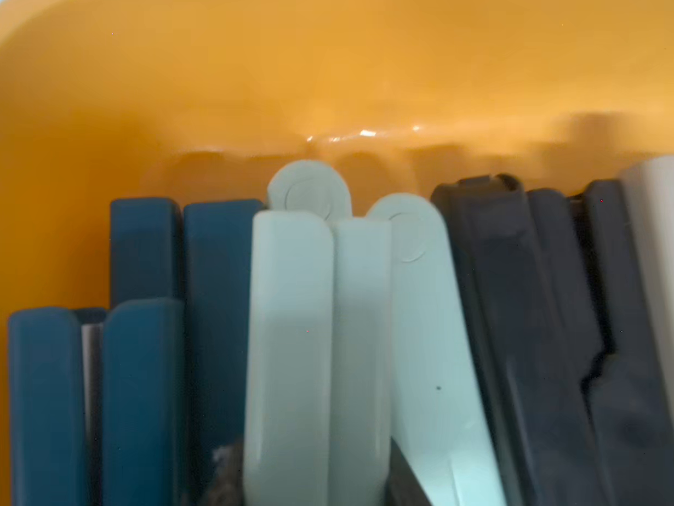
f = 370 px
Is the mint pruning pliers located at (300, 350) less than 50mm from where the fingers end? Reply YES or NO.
YES

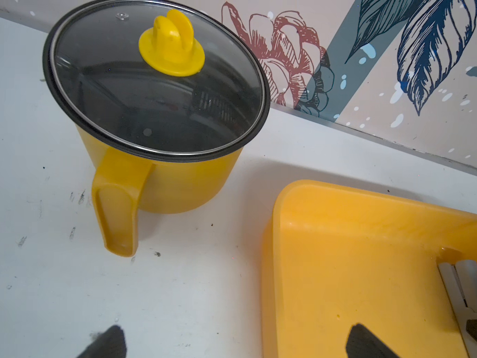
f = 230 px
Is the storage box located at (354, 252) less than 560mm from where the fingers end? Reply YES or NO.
YES

